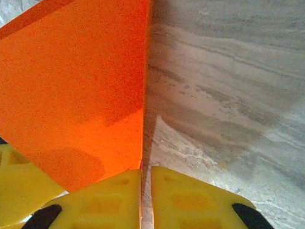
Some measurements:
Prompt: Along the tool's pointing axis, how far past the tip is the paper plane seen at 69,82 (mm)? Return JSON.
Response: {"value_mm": 20}

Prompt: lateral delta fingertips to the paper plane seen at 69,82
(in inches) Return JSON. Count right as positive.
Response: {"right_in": -1.2}

